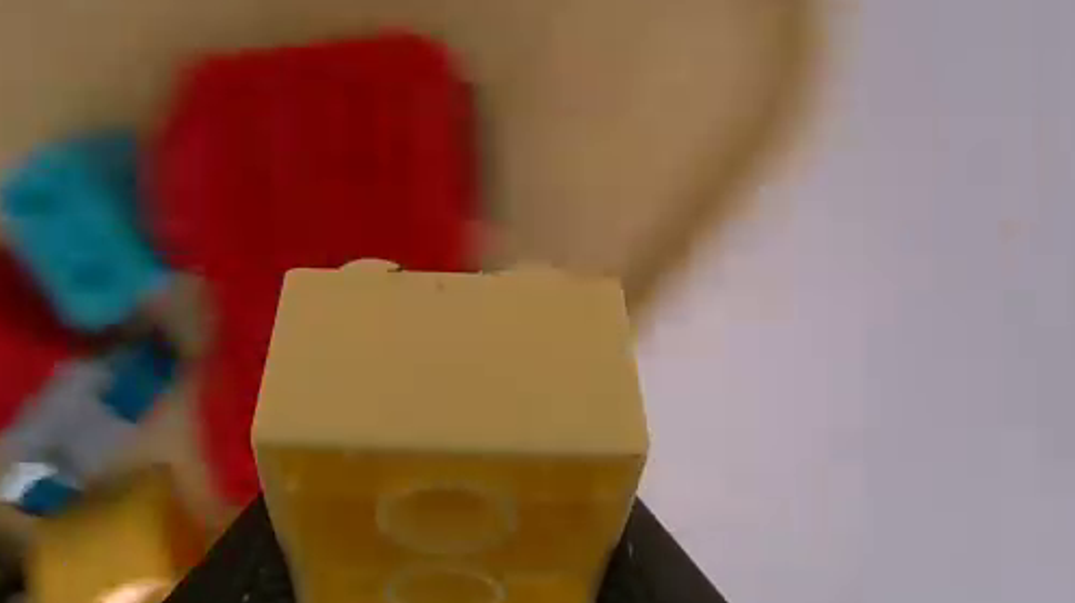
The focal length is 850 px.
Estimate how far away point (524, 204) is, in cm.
17.4
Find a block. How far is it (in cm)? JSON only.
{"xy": [453, 437], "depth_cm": 6.6}
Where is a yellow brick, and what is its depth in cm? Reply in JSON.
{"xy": [102, 565], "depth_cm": 17.8}
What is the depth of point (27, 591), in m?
0.187
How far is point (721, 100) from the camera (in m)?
0.165
